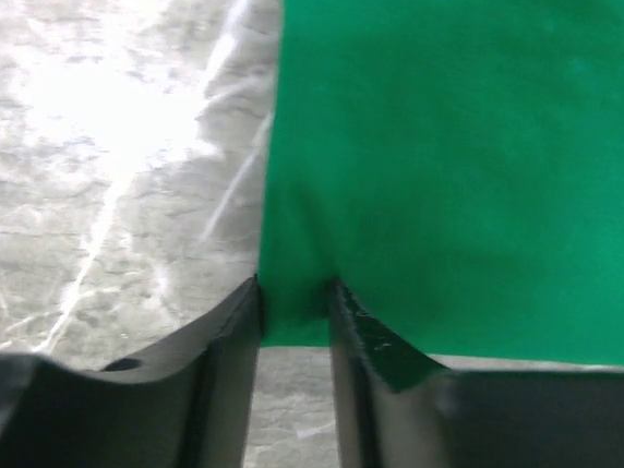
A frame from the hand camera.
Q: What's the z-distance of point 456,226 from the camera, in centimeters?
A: 14.0 centimeters
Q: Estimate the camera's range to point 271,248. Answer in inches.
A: 5.6 inches
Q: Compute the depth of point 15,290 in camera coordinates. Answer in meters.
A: 0.144 meters
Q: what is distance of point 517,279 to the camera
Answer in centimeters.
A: 15.1 centimeters
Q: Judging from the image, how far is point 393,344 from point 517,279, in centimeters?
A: 8.4 centimeters
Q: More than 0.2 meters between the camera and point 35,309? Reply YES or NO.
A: NO
